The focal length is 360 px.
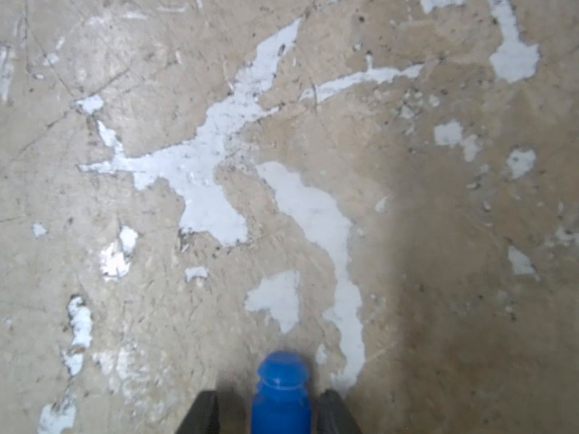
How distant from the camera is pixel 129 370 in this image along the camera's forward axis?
0.098 meters

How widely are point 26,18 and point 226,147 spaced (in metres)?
0.066

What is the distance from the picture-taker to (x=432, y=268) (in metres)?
0.104

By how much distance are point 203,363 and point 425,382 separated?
63 millimetres

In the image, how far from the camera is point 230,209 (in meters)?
0.099

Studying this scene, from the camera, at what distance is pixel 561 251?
10.6cm

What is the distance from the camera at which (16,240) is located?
0.310 ft

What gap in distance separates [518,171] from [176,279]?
101 millimetres

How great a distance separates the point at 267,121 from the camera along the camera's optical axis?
3.92 inches

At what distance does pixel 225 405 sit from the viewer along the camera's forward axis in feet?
0.327

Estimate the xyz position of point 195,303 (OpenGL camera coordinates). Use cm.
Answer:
(-2.7, -2.3, -9.9)

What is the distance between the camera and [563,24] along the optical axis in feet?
0.345

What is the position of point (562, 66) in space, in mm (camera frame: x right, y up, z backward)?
(77, 40, -105)
